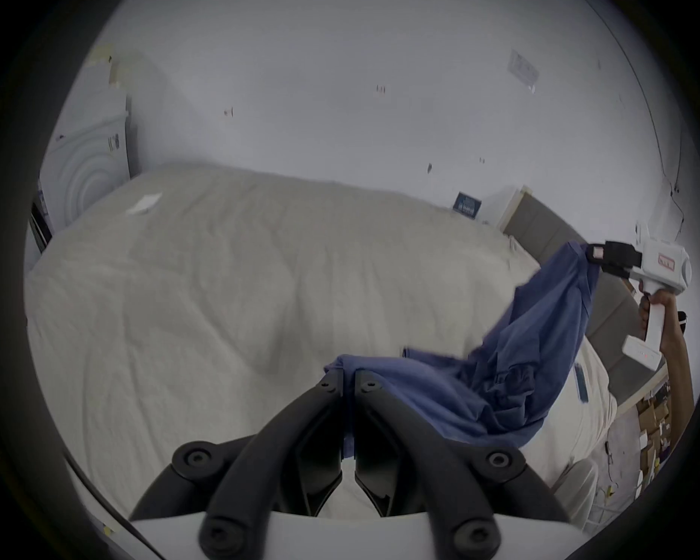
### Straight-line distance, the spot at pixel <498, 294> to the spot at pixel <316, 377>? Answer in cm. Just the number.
57.1

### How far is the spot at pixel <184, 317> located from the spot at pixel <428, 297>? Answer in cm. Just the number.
47.8

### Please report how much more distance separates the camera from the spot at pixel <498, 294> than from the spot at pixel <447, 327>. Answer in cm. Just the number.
13.6

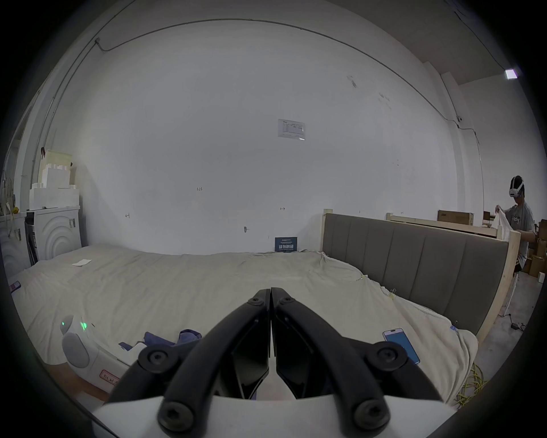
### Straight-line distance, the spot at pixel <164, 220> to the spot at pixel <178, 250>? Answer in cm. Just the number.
24.5

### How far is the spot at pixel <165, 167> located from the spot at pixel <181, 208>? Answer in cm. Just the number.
34.1

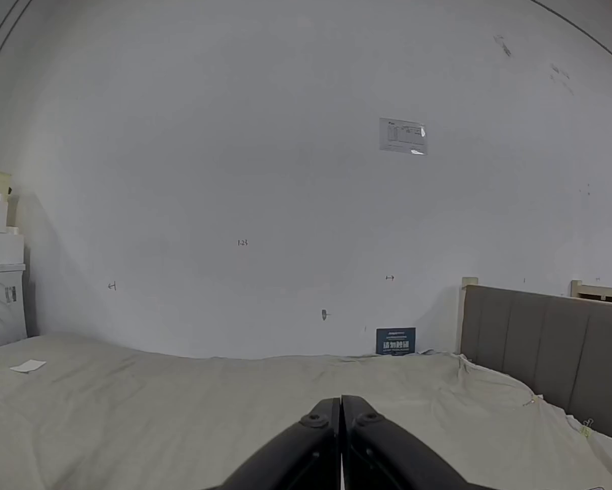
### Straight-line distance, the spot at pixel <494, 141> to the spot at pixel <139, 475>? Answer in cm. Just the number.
176.6

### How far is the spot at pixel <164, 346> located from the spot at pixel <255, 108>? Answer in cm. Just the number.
110.6

